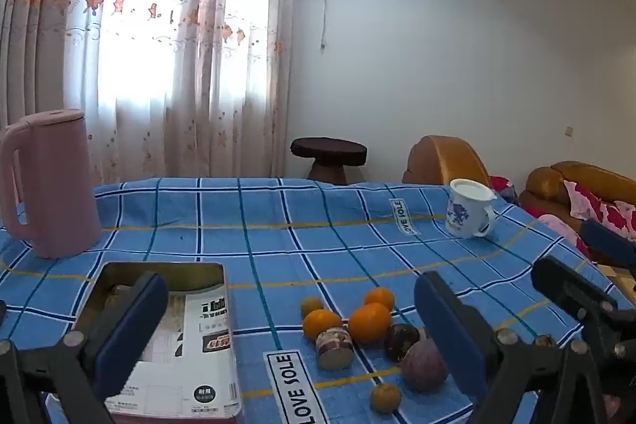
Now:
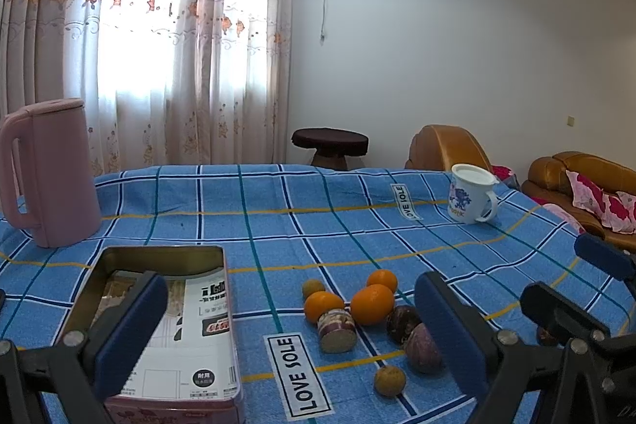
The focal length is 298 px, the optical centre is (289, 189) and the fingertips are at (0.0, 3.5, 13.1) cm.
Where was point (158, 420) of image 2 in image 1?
out of view
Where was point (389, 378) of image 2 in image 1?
[385, 395]
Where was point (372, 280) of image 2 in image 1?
[370, 299]
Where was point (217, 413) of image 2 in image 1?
out of view
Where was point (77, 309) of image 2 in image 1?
[79, 324]
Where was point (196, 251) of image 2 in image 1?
[196, 267]
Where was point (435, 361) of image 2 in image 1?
[431, 379]
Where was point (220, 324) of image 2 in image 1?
[220, 341]
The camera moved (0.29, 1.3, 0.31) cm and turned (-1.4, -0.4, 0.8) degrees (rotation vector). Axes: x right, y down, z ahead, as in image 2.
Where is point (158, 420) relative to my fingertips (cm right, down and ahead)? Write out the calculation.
Same point in image 1: out of view, so can't triangulate
Depth by eye: about 14.4 cm
Right of the camera: about -9.0 cm
Down from the camera: about 15.9 cm
Offset = (right, down, depth) - fingertips = (-9.0, 15.9, 14.4) - (0.0, 3.5, 13.1) = (-9.0, 12.4, 1.3) cm
Is that point where the fingertips would close? no
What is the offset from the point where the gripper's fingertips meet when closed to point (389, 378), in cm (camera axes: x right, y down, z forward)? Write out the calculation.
Same point in image 1: (385, 395)
Lens distortion: too large to triangulate
Depth by eye: about 19.4 cm
Right of the camera: about 8.0 cm
Down from the camera: about 15.1 cm
Offset = (right, down, depth) - fingertips = (8.0, 15.1, 19.4) - (0.0, 3.5, 13.1) = (8.0, 11.6, 6.3) cm
Is that point where the fingertips would close? no
